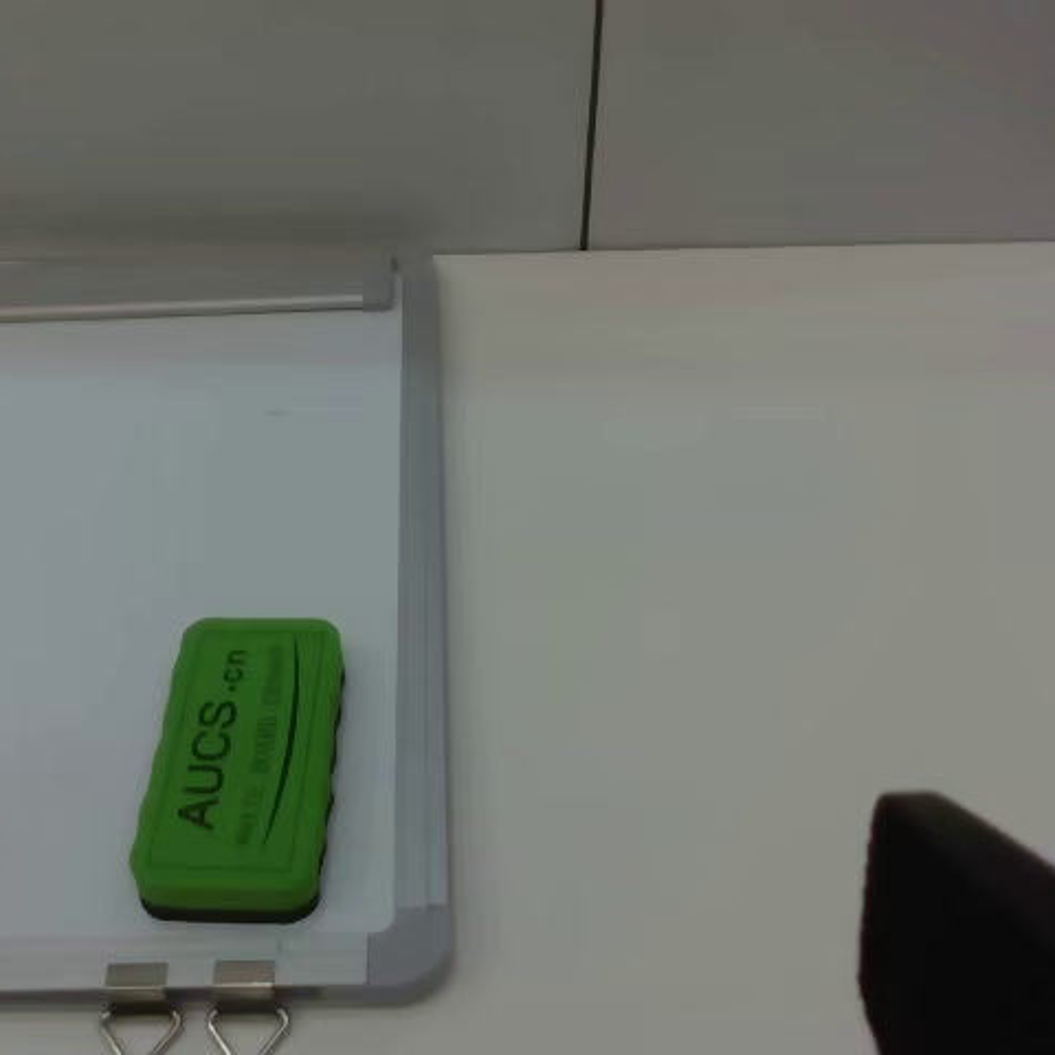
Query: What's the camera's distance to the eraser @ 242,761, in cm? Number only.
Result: 42.4
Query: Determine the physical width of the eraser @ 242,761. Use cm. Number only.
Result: 5.7
